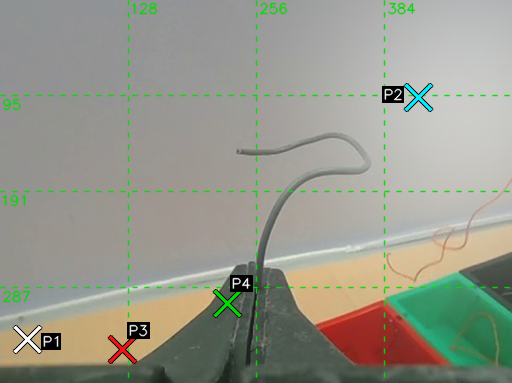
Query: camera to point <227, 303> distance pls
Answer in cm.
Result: About 10.9cm.
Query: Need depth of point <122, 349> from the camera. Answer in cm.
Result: About 60.7cm.
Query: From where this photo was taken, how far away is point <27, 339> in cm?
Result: About 62.3cm.
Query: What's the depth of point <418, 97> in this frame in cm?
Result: About 71.3cm.
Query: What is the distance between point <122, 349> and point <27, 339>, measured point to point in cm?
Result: About 12.6cm.
